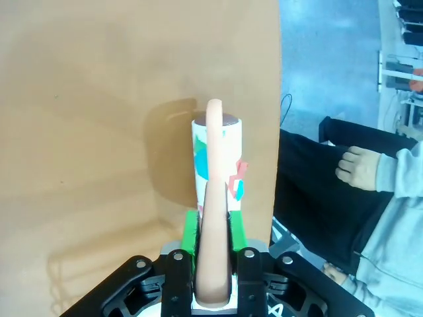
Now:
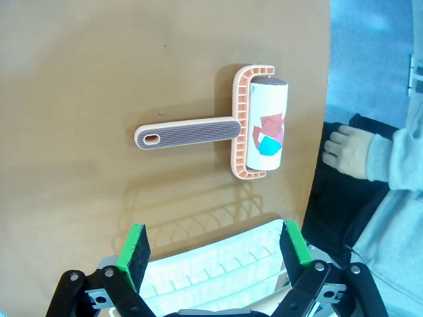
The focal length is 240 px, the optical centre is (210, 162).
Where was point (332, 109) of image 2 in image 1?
[300, 115]
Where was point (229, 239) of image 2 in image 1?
hidden
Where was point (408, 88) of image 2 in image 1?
[378, 84]
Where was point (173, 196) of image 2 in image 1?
[101, 264]
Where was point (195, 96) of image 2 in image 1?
[101, 154]
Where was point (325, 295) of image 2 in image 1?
on the gripper
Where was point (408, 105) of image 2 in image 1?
[379, 101]
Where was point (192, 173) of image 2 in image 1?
[116, 239]
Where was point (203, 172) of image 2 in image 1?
[129, 237]
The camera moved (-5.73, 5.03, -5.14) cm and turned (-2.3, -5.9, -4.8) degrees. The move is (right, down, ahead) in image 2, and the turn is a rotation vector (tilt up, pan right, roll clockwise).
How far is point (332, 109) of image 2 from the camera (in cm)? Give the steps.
Same point in image 1: (300, 115)
Lens distortion: too large to triangulate
Estimated depth ≈ 155.6 cm
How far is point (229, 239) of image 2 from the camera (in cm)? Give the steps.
Same point in image 1: hidden, so can't triangulate
Estimated depth ≈ 36.2 cm
